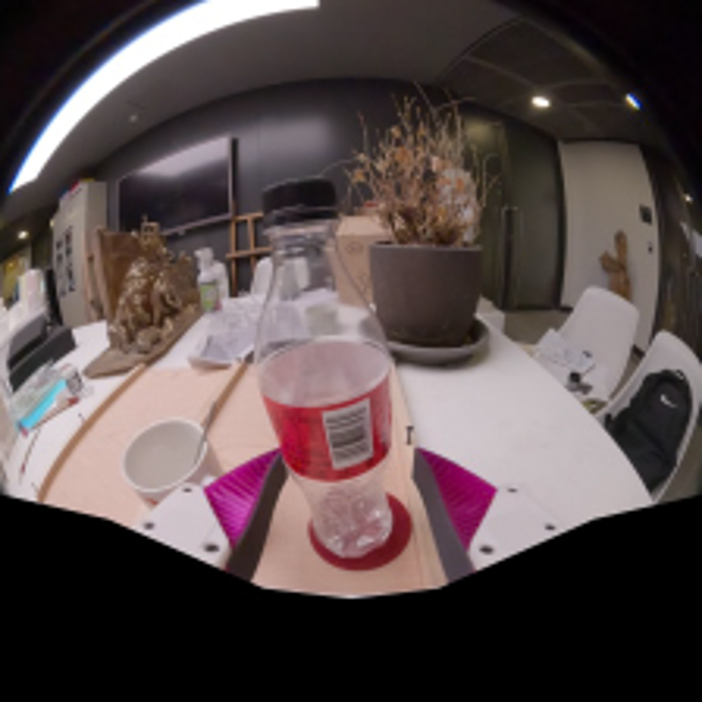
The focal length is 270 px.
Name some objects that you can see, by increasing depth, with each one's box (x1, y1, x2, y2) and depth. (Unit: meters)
1. red round coaster: [307, 495, 414, 570], 0.196 m
2. white cup: [122, 420, 223, 505], 0.206 m
3. gray plant pot: [370, 244, 483, 348], 0.432 m
4. gray plant saucer: [389, 320, 489, 367], 0.519 m
5. bronze statue: [110, 223, 197, 354], 0.602 m
6. cardboard box: [338, 216, 392, 304], 0.745 m
7. white chair: [251, 257, 273, 298], 1.667 m
8. black television: [119, 138, 235, 235], 1.874 m

